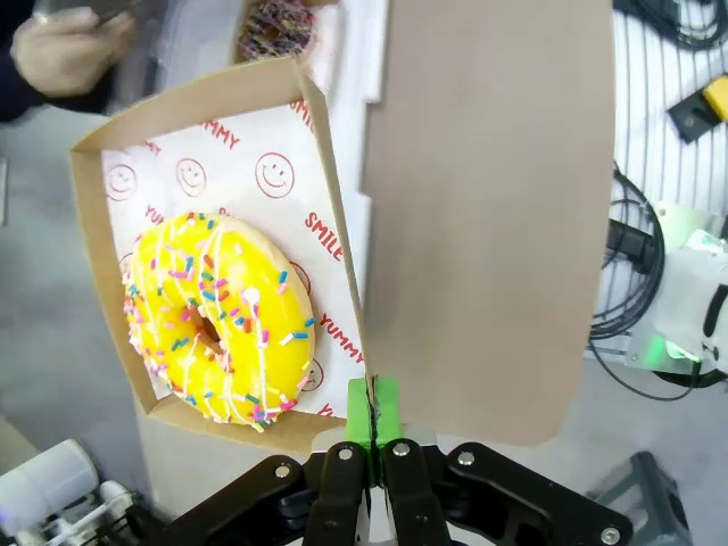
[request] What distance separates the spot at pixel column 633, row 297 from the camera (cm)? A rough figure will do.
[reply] 47 cm.
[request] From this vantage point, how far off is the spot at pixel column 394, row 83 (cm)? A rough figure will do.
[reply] 41 cm.
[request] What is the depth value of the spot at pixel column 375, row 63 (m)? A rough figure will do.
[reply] 0.39 m.
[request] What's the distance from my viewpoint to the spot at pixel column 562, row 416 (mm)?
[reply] 423 mm.
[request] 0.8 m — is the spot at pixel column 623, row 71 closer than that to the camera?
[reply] Yes.
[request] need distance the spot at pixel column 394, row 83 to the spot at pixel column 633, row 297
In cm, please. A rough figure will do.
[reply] 41 cm.
